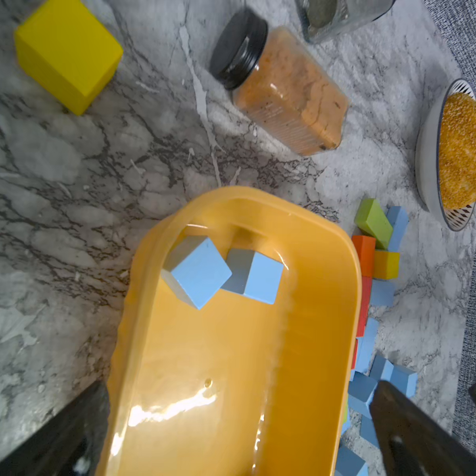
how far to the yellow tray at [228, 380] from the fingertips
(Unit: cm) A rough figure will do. Approx. 12 centimetres.
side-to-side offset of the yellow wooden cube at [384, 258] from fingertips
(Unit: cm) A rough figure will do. Right: 17 centimetres.
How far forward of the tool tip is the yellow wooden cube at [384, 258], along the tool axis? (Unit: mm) Approx. 195 millimetres.
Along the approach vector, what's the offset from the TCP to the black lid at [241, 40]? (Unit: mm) Approx. 122 millimetres.
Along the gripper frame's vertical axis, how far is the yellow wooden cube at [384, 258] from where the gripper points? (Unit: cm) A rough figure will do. Down: 6 centimetres.
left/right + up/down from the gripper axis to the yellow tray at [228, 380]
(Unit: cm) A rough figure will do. Left: 1 centimetre / down: 9 centimetres.
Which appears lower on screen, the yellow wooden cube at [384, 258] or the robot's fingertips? The robot's fingertips are lower in the photo.
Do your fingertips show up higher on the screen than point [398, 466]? Yes.
